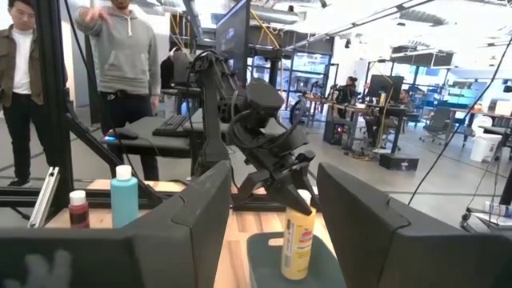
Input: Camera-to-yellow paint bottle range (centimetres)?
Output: Approximately 44.0 cm
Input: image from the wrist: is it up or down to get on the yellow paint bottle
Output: Down
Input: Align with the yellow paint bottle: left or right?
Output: Right
